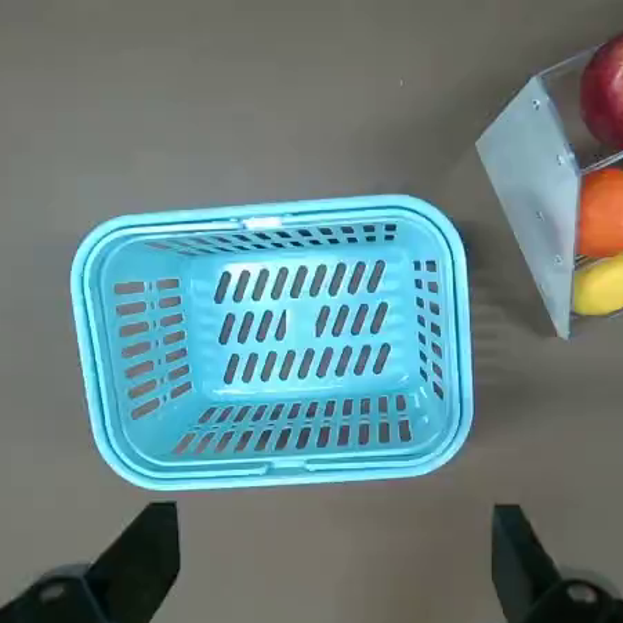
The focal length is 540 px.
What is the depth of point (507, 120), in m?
0.453
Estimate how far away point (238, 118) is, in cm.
58.4
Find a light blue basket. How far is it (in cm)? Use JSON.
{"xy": [268, 214], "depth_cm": 42.5}
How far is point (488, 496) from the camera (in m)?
0.641
